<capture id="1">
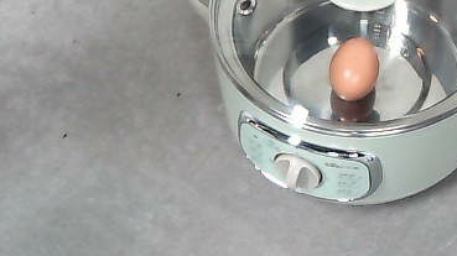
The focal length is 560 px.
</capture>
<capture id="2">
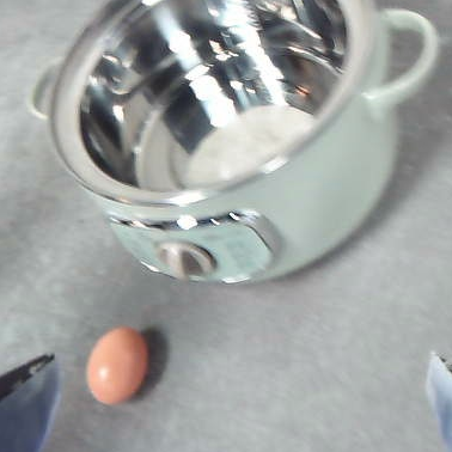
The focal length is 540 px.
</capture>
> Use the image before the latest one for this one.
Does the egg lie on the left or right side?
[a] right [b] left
[a] right
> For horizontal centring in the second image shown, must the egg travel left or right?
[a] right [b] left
[a] right
